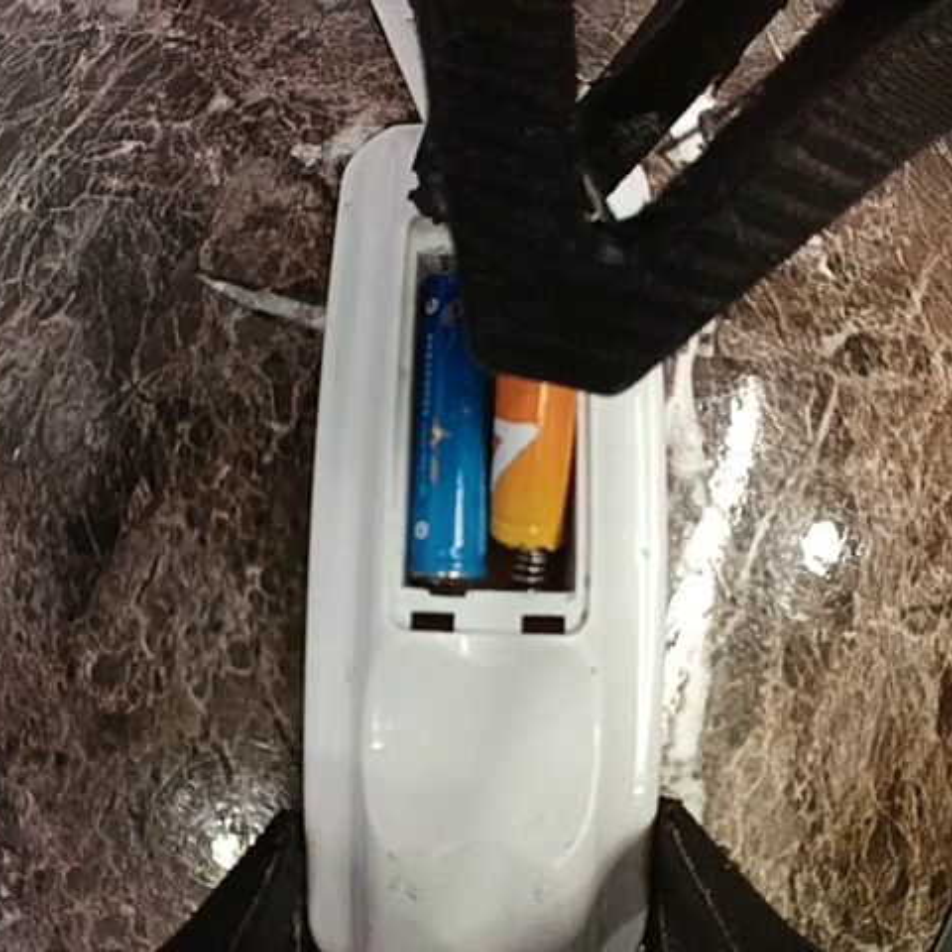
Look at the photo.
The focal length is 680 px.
- If the photo is rotated 90 degrees clockwise, which ends up farther left: the white remote control or the orange battery at [532, 476]?
- The white remote control.
- Turn the image upside down: which of the white remote control or the orange battery at [532, 476] would now appear lower?
- The orange battery.
